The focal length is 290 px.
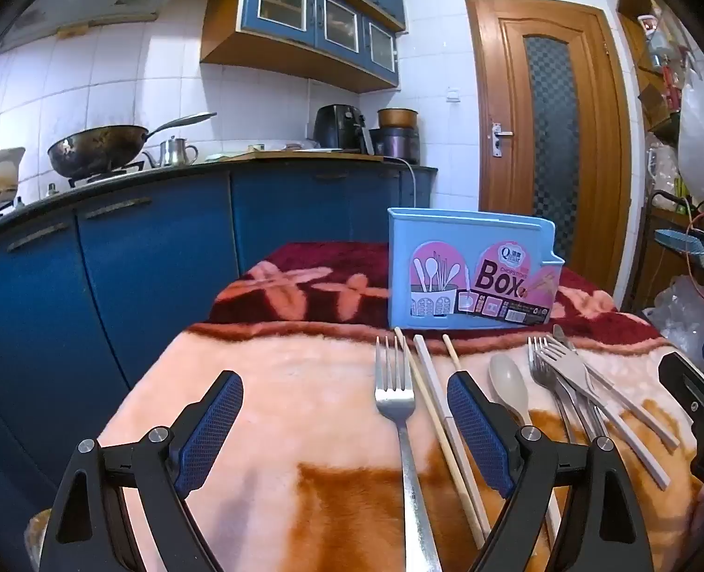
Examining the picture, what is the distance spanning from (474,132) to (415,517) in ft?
5.47

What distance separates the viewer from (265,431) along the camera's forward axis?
0.500 feet

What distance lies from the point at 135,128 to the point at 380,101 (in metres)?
1.50

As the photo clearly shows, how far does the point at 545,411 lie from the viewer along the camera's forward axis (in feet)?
0.50

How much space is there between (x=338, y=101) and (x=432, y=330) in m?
1.70

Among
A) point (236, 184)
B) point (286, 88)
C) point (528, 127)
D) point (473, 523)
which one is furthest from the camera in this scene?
point (286, 88)

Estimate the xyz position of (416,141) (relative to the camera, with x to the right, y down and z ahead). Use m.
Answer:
(0.354, -0.791, 1.405)

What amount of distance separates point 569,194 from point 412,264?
4.609ft

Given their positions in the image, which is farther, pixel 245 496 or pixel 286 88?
pixel 286 88

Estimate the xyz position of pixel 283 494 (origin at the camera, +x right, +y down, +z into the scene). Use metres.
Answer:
(-0.034, 0.104, 0.113)

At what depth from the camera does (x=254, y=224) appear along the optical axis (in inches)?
28.17

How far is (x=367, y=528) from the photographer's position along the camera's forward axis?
0.319 ft

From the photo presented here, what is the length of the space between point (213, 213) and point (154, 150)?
554mm

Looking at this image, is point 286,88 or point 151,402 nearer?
point 151,402

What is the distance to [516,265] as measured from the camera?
0.24m

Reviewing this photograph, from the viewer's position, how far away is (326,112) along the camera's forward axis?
116.0cm

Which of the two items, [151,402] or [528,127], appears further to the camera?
[528,127]

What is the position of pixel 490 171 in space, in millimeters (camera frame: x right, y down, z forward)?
(704, -586, 1263)

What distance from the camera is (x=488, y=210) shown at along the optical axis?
1.33 meters

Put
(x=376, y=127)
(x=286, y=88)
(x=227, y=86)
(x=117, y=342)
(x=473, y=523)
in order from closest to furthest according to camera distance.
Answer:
(x=473, y=523)
(x=117, y=342)
(x=227, y=86)
(x=286, y=88)
(x=376, y=127)

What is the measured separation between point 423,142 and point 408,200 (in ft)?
1.57

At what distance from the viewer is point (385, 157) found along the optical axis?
4.158ft

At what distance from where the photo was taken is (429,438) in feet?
0.48
